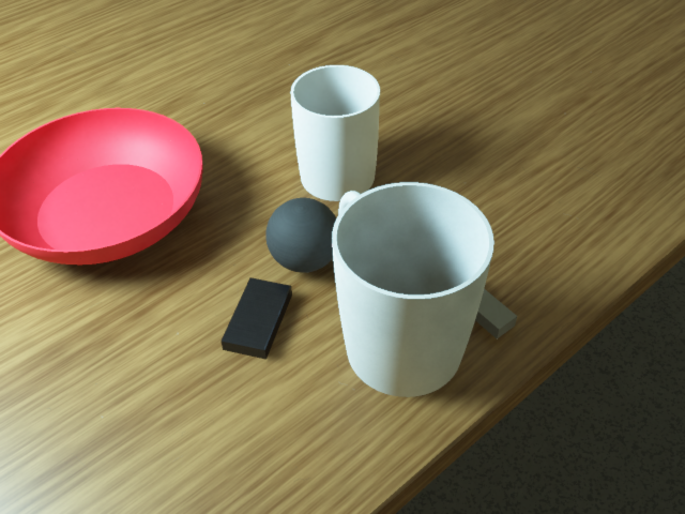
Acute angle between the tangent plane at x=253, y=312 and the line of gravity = 90°
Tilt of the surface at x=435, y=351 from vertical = 4°
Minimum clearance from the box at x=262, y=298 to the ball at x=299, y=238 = 0.5 in
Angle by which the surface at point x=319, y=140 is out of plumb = 1°
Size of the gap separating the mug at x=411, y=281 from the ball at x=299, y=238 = 0.4 in
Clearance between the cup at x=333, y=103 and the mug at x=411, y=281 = 3.1 in
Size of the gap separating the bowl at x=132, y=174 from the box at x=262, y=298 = 2.8 in
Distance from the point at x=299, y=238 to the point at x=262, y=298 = 2.0 in
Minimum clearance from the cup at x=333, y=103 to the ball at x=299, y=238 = 1.6 in
